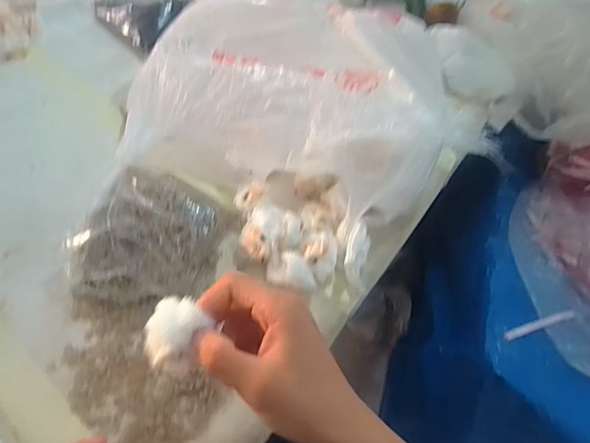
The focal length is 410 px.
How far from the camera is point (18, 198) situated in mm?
499

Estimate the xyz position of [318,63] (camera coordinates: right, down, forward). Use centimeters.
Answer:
(3.5, -24.4, 61.4)

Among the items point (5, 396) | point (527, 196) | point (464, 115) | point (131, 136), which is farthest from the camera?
point (527, 196)

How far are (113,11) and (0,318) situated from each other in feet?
1.995

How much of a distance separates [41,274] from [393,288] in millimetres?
935

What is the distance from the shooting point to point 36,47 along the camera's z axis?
675 mm

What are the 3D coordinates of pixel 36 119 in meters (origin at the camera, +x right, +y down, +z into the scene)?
(-0.401, -0.157, 0.576)

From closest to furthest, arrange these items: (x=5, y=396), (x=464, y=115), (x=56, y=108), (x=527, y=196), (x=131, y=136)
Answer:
(x=5, y=396) < (x=131, y=136) < (x=56, y=108) < (x=464, y=115) < (x=527, y=196)

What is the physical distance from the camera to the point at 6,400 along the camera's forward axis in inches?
15.17

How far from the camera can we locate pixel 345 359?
1.184m

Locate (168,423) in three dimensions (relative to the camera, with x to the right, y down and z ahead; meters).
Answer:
(-0.120, 0.187, 0.383)

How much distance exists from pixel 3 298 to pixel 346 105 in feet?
1.529

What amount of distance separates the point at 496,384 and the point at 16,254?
708 millimetres

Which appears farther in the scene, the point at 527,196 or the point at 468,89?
the point at 527,196

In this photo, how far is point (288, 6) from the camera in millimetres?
664

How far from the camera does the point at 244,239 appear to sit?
1.566ft

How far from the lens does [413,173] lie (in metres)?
0.522

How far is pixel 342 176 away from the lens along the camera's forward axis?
0.506 m

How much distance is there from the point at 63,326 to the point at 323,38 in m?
0.536

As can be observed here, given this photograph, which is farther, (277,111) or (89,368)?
(277,111)

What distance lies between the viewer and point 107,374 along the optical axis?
0.396 metres

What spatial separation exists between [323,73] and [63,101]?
42.1 centimetres

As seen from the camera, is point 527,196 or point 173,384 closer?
point 173,384
